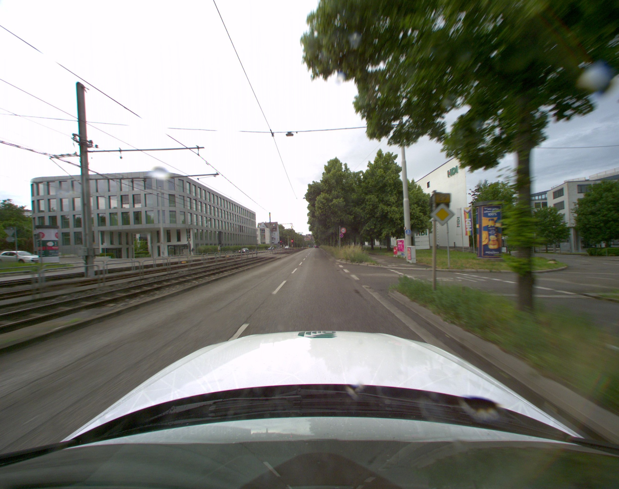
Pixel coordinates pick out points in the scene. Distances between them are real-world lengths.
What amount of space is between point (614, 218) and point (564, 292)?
1597 inches

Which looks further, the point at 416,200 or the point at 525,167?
the point at 416,200

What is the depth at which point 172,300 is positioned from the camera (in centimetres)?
690

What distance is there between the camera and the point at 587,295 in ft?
21.0

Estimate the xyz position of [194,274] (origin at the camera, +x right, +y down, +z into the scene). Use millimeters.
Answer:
(-7628, 1987, 14778)

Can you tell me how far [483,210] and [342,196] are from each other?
16.2 meters

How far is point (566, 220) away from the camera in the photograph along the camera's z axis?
200ft

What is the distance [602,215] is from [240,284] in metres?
48.0

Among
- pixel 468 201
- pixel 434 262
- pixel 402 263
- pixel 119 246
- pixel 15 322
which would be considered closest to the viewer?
pixel 15 322

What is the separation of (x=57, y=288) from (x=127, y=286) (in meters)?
2.21

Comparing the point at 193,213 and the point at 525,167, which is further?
the point at 193,213

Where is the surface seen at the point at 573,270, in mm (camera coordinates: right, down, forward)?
(14817, 1517, 13196)

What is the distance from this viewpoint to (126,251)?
179 ft

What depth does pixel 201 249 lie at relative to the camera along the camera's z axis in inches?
1912

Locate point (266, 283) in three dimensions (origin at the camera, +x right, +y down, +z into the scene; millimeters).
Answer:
(-1936, 1655, 9557)

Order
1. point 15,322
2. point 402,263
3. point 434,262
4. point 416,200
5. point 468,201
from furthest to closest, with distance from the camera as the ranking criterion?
point 468,201
point 416,200
point 402,263
point 434,262
point 15,322

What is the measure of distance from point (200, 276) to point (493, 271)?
1617 centimetres

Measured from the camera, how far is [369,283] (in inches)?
363

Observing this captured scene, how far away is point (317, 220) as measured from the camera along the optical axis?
127 ft

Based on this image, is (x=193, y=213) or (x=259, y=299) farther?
(x=193, y=213)

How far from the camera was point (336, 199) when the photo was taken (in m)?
28.3

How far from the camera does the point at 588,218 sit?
32.8 meters

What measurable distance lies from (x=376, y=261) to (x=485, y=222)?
7705mm
